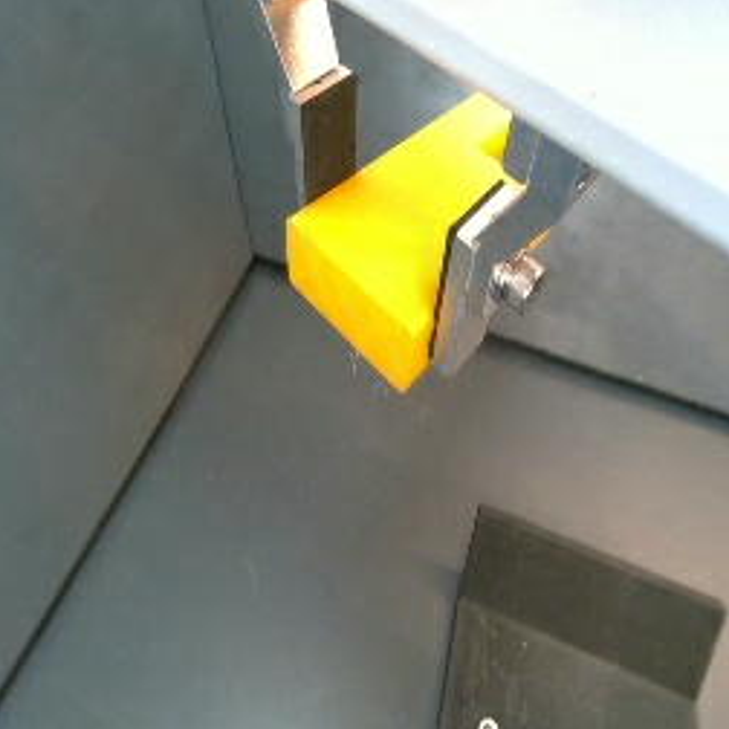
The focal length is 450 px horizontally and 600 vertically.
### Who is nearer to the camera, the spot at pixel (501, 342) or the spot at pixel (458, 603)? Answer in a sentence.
Of the spot at pixel (501, 342) and the spot at pixel (458, 603), nearest the camera position is the spot at pixel (458, 603).

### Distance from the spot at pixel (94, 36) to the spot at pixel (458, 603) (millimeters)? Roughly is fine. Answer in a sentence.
The straight-line distance between the spot at pixel (458, 603) and the spot at pixel (94, 36) is 356 mm.

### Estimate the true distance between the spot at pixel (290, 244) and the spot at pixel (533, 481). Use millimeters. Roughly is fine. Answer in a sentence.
The spot at pixel (290, 244) and the spot at pixel (533, 481) are 208 mm apart.

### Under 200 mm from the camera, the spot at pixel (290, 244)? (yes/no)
Yes.

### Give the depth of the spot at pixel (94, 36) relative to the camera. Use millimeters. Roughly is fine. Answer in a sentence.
In camera coordinates, the spot at pixel (94, 36) has a depth of 300 mm.

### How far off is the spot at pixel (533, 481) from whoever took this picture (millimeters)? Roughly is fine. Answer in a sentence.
Along the camera's viewing axis, the spot at pixel (533, 481) is 289 mm out.

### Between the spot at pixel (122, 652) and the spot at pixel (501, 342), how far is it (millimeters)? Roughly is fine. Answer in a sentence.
The segment joining the spot at pixel (501, 342) and the spot at pixel (122, 652) has a length of 286 mm.

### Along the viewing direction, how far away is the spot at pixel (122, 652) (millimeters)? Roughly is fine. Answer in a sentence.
The picture puts the spot at pixel (122, 652) at a depth of 235 mm.

